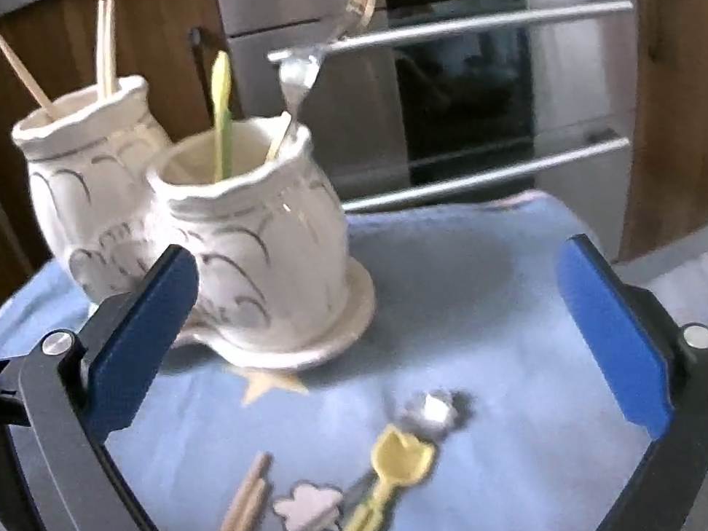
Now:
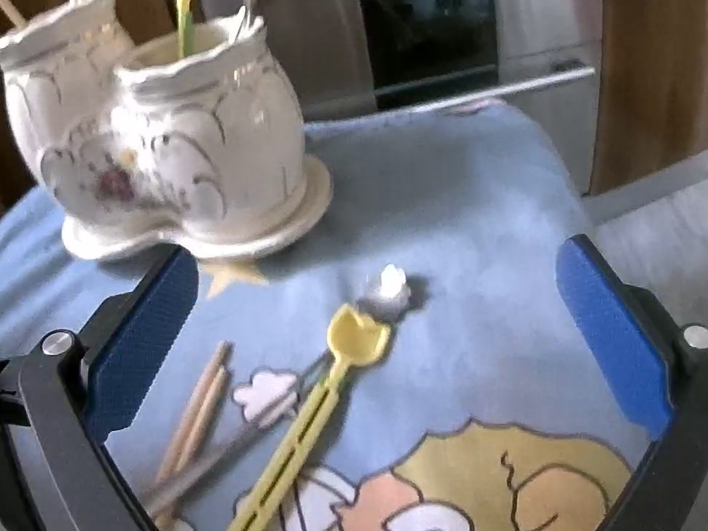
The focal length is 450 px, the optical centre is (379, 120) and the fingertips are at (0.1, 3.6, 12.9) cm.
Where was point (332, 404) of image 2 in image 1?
[376, 524]
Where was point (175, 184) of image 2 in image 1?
[215, 302]
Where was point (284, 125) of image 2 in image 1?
[329, 242]
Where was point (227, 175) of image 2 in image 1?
[270, 295]
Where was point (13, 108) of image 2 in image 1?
[39, 202]
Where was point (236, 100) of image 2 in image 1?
[281, 222]
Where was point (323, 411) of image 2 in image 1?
[367, 530]
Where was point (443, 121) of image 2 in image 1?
[485, 218]
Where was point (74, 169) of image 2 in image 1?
[105, 270]
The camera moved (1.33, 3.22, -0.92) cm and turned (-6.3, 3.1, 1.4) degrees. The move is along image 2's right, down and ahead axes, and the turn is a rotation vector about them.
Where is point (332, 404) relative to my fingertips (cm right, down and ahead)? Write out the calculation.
Match in image 1: (376, 524)
Lens distortion: too large to triangulate
Depth by eye: about 14.5 cm
Right of the camera: about -1.8 cm
Down from the camera: about 10.8 cm
From the fingertips = (right, down, depth) - fingertips = (-1.8, 10.8, 14.5) - (0.1, 3.6, 12.9) = (-1.9, 7.2, 1.6) cm
Would closing now pinch that exact spot? no
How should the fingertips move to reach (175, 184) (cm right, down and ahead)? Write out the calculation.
Match in image 1: (215, 302)
Lens distortion: too large to triangulate
Depth by eye: about 19.0 cm
Right of the camera: about -9.3 cm
Down from the camera: about 2.9 cm
From the fingertips = (right, down, depth) - fingertips = (-9.3, 2.9, 19.0) - (0.1, 3.6, 12.9) = (-9.4, -0.7, 6.1) cm
Would closing now pinch that exact spot? no
